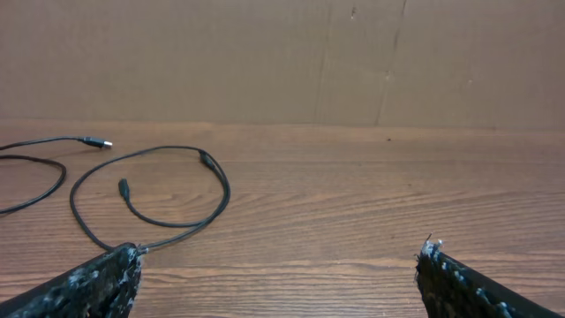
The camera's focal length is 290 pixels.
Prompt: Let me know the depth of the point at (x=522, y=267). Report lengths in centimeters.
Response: ~32.2 cm

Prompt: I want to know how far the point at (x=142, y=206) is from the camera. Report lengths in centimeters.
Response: ~36.5 cm

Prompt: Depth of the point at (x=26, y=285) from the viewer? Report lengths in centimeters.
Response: ~26.0 cm

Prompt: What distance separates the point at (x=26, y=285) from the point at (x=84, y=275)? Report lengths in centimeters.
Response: ~28.0 cm

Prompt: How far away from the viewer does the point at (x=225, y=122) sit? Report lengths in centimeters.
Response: ~61.3 cm

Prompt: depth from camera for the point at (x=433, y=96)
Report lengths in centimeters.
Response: ~64.1 cm

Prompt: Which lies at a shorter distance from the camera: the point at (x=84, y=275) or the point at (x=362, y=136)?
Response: The point at (x=84, y=275)

